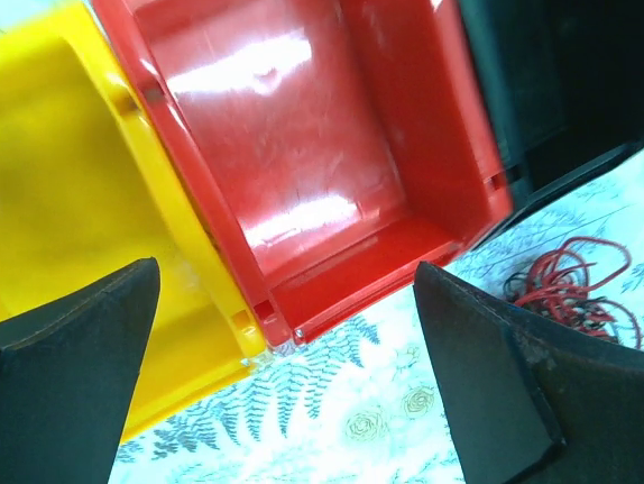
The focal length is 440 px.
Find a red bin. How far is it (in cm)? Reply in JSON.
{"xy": [301, 74], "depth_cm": 23.0}
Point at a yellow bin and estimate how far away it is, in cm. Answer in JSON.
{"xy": [61, 189], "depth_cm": 21.1}
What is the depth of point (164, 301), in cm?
23.7
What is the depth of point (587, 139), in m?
0.264
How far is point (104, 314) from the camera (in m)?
0.107
